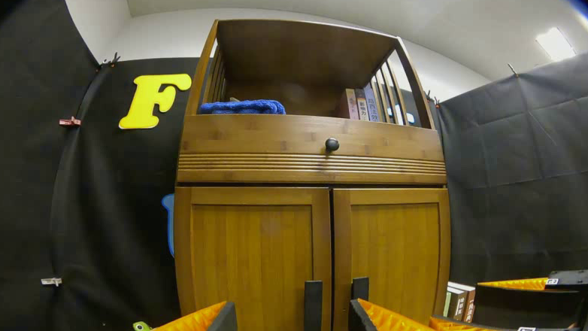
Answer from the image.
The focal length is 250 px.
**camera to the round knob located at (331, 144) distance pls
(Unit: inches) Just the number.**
17.5

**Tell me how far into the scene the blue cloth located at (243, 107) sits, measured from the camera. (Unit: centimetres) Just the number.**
51.4

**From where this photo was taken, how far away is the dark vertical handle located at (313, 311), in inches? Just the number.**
13.1

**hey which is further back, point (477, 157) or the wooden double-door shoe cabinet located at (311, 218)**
point (477, 157)

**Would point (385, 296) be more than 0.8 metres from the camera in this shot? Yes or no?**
No

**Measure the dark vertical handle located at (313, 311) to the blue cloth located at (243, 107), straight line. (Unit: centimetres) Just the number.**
48.2

